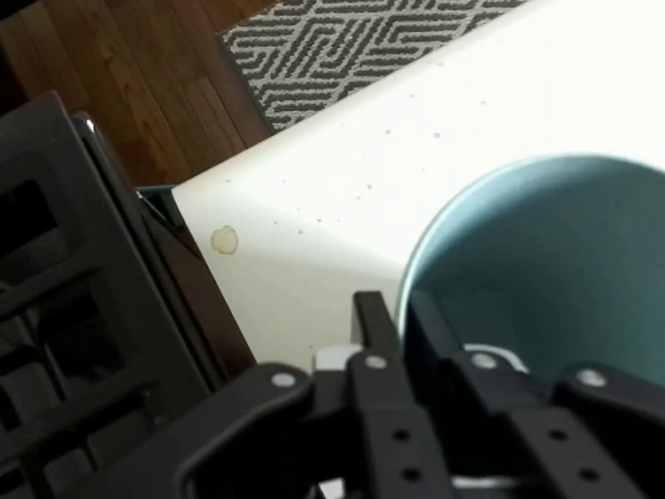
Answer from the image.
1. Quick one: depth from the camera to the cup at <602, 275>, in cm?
The camera is 21.0 cm from the cup at <602, 275>.
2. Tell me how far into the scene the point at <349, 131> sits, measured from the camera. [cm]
31.3 cm, roughly.
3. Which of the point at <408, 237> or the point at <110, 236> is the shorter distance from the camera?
the point at <110, 236>
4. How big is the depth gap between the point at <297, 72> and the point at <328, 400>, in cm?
Close to 123.0 cm.
